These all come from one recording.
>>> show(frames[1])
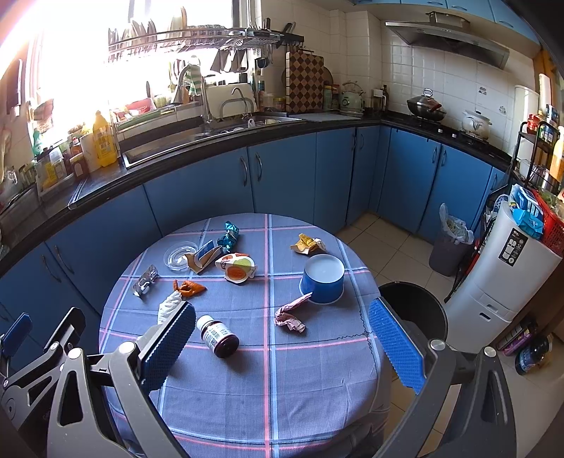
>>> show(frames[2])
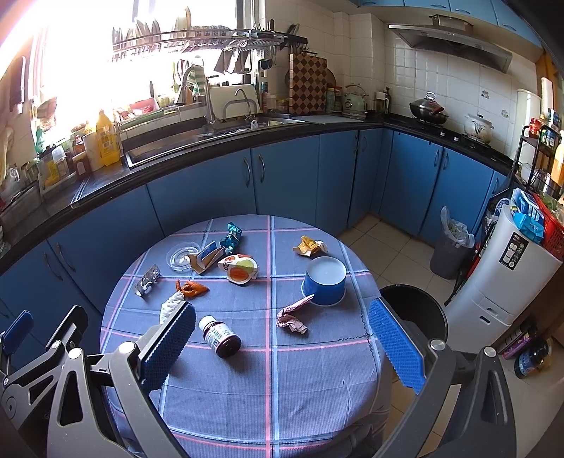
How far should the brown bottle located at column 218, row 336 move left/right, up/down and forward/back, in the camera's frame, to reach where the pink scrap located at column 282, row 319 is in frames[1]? Right by 0.092 metres, up by 0.010 metres and forward by 0.055 metres.
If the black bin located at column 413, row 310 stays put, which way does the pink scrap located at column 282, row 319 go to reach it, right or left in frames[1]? Right.
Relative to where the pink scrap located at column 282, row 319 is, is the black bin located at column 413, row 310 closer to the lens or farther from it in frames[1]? Farther.
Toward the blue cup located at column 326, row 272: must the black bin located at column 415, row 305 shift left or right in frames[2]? Left.
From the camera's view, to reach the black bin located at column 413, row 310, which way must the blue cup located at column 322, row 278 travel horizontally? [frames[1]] Right.
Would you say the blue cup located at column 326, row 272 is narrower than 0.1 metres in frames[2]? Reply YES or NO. YES.
